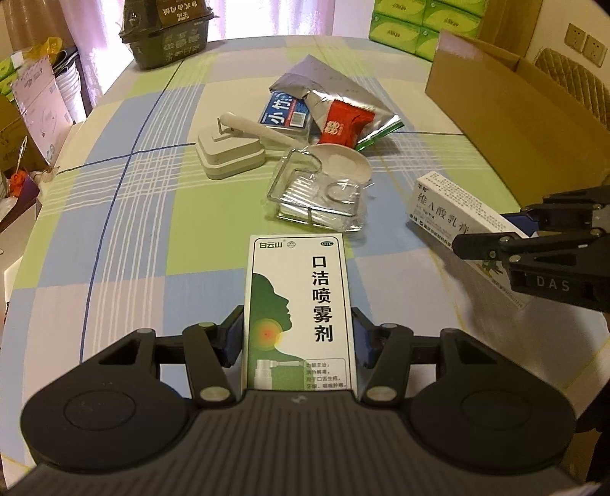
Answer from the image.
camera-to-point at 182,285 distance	199 mm
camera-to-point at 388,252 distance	224 mm
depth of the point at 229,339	111 mm
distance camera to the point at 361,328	124 mm
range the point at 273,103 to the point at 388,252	208 mm
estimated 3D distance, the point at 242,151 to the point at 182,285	137 mm
